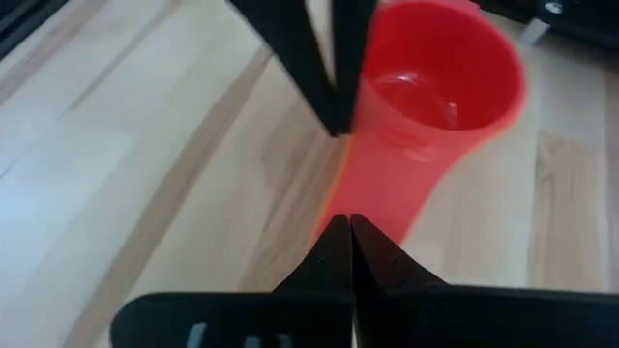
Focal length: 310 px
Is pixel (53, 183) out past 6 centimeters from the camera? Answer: yes
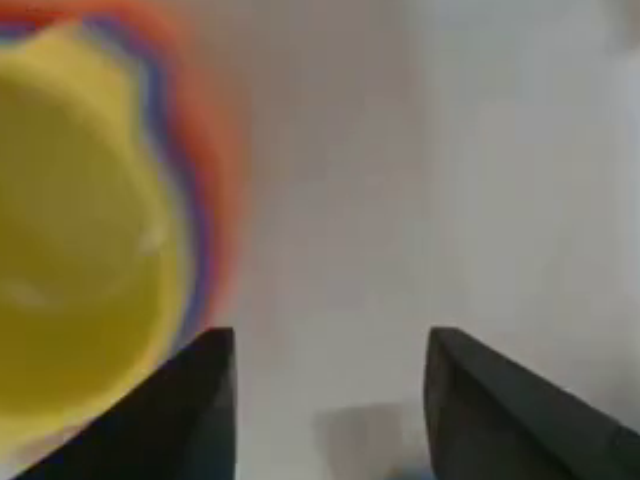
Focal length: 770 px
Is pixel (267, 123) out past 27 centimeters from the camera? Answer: no
